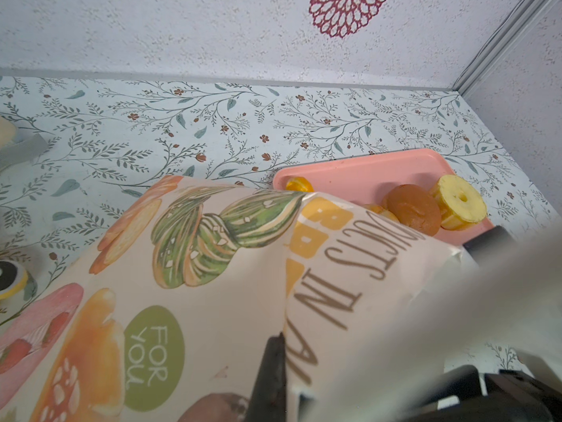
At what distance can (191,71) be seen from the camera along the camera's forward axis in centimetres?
52.7

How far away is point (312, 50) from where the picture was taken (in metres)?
0.562

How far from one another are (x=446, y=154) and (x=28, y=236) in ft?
2.356

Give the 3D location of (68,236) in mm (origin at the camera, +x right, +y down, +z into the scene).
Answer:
(-251, 27, 321)

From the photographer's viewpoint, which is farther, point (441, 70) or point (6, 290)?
point (441, 70)

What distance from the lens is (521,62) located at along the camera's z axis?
0.634m

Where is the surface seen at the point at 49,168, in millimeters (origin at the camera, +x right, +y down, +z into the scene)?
(-305, -54, 355)

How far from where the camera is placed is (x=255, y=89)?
1.737 ft

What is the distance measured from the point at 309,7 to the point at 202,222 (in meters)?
0.514

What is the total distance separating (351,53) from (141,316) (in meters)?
0.644

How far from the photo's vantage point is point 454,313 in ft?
0.319

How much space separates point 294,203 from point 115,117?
1.346 ft

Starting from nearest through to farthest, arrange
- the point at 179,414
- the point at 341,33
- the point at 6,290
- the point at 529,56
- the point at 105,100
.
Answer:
the point at 179,414 → the point at 6,290 → the point at 105,100 → the point at 341,33 → the point at 529,56

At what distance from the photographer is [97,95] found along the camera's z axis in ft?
1.413

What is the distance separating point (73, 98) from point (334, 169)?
43.3 cm

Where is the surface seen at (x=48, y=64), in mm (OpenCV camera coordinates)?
(-393, -234, 447)

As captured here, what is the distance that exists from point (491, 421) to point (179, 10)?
0.578 metres

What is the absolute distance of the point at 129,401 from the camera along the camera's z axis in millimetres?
111

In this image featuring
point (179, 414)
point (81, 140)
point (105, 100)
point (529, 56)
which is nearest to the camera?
point (179, 414)

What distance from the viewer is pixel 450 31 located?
61.4 centimetres

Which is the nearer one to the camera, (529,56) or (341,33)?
(341,33)

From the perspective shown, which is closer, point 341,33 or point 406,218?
point 406,218

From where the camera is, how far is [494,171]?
23.01 inches
